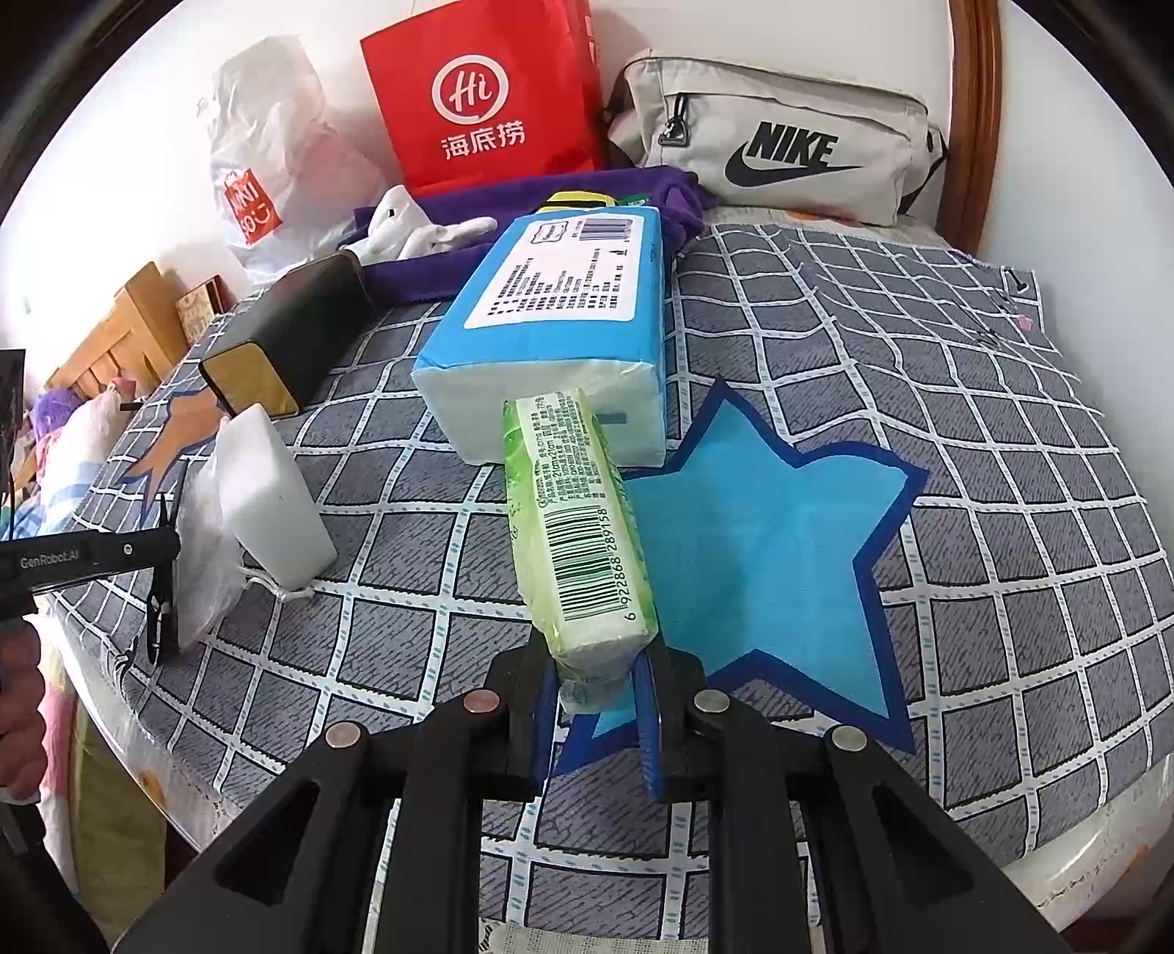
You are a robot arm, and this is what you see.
If a robot cleared objects in order of distance from the camera, farthest first, would the grey Nike pouch be cleared before the green tissue packet at pixel (585,588)?
[A] yes [B] no
A
Suppose a radar at the camera lens pinged once. Would the echo off the grey Nike pouch arrive before the echo off the green tissue packet at pixel (585,588)?
[A] yes [B] no
B
If the arm on the image's right takes whichever of the two is further right, which does it take, the green tissue packet at pixel (585,588) or the grey Nike pouch?
[A] the green tissue packet [B] the grey Nike pouch
B
Suppose you stand behind the camera facing the same way. Which shoulder, right or left, is the grey Nike pouch farther from?
[A] right [B] left
B
